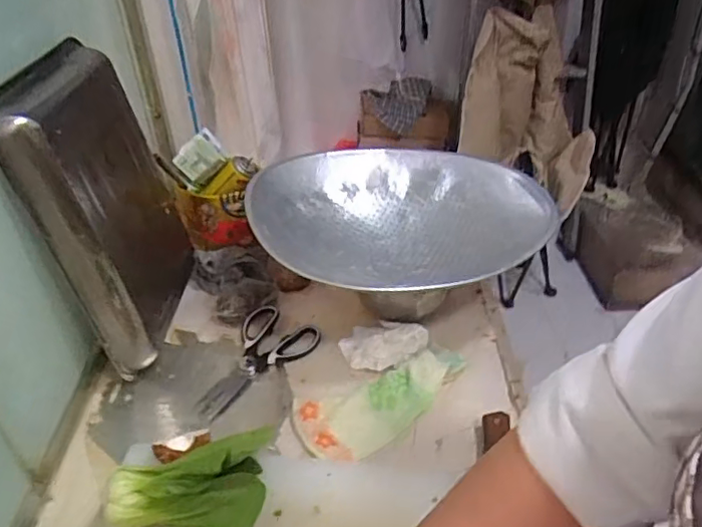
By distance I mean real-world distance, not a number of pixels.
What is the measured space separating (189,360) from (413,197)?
0.411 meters

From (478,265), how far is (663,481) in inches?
19.88

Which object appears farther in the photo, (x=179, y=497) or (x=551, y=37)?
(x=551, y=37)

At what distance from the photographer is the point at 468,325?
81.1 centimetres

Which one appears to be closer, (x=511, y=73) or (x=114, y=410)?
(x=114, y=410)

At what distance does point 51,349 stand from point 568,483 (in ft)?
1.728

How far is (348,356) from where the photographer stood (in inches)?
30.42

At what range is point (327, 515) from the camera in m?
0.561

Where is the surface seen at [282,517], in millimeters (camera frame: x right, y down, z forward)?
(-65, 243, 566)

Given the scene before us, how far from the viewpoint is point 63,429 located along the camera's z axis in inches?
25.96

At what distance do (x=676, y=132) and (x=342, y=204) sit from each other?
1623 mm

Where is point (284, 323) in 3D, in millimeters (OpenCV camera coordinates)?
(-92, 85, 835)

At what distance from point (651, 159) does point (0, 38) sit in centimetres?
203.2

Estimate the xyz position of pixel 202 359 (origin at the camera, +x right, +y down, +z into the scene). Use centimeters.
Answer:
(-19.2, 12.5, 77.8)

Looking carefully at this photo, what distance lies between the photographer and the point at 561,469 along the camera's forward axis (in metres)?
0.337

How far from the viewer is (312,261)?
30.31 inches

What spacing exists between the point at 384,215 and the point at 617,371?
1.984ft

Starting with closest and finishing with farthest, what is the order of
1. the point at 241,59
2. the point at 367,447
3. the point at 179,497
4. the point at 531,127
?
1. the point at 179,497
2. the point at 367,447
3. the point at 241,59
4. the point at 531,127

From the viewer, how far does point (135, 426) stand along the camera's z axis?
2.392 feet

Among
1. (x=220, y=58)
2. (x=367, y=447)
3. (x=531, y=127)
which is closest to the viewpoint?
(x=367, y=447)

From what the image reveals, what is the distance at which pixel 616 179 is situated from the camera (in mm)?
2127

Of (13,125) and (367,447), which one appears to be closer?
(13,125)

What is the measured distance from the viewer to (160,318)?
78.7cm
